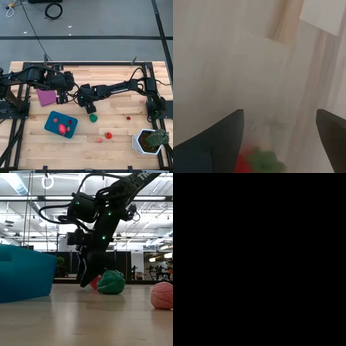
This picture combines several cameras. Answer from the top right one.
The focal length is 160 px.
[request] How do I reposition the tool tip sideways and up or down so it's aimed at the small red strawberry at (x=253, y=161)? Tell me briefly.
[reply] That's 0.021 metres left and 0.040 metres down.
